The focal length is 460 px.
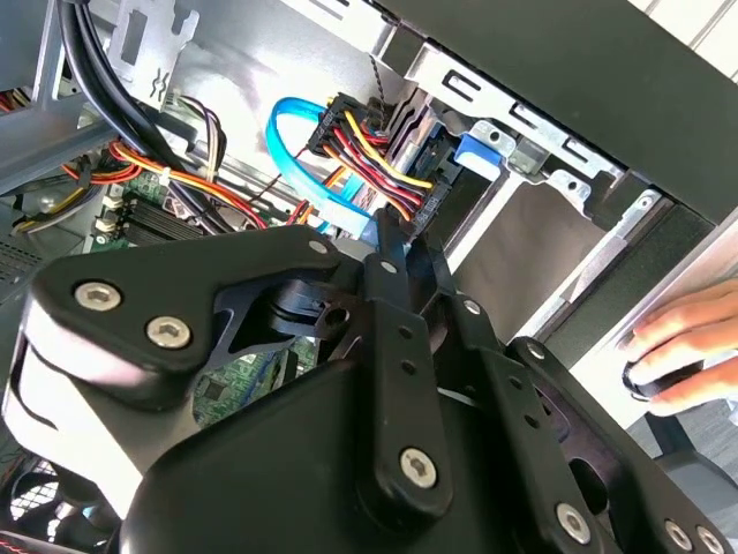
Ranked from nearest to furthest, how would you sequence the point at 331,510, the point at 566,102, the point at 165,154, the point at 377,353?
the point at 331,510, the point at 377,353, the point at 566,102, the point at 165,154

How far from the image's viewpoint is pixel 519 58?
5.29 inches

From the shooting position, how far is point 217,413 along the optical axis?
17.07 inches

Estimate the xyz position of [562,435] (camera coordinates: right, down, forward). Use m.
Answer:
(0.046, 0.038, 0.106)

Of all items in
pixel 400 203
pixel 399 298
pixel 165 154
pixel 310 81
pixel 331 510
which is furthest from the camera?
pixel 310 81

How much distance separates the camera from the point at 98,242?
1.129 feet

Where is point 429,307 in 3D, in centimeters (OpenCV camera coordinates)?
(1.8, 1.0, 13.4)

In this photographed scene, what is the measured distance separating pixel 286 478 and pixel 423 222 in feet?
0.406

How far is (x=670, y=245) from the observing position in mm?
163

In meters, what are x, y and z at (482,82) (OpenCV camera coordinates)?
(0.035, -0.059, 0.141)

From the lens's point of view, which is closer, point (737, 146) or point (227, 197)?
point (737, 146)

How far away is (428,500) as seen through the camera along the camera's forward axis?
6.1cm

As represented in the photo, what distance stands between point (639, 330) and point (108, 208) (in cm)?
43.0

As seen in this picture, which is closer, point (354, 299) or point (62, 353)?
point (62, 353)

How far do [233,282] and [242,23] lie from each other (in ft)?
0.839

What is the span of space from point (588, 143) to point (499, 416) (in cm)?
10.7

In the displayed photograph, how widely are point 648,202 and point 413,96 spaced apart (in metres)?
0.133

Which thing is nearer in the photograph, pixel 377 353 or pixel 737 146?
pixel 377 353

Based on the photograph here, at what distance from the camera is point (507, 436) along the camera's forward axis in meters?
0.080

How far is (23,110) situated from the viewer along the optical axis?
19.2 centimetres

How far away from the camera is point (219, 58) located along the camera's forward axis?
0.293m

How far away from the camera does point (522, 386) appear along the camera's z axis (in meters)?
0.096

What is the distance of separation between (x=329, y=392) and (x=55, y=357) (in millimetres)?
42
